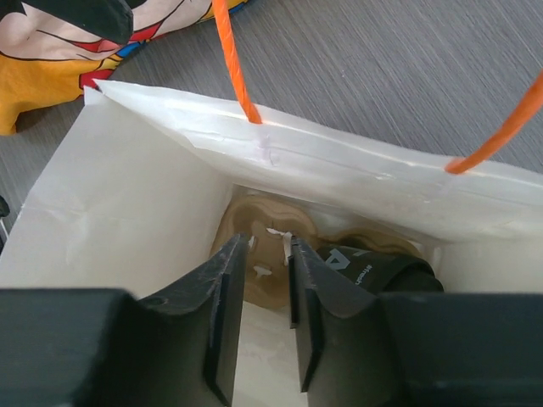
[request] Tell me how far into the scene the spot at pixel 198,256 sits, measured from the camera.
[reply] 31.3cm.
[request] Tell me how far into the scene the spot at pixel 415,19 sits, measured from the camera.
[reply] 38.4cm.
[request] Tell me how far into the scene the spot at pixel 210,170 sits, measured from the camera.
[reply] 27.7cm.
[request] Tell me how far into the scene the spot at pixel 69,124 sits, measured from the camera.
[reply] 43.8cm.
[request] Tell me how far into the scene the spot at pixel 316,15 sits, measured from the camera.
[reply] 40.2cm.
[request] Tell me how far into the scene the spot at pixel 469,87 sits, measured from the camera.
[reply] 36.8cm.
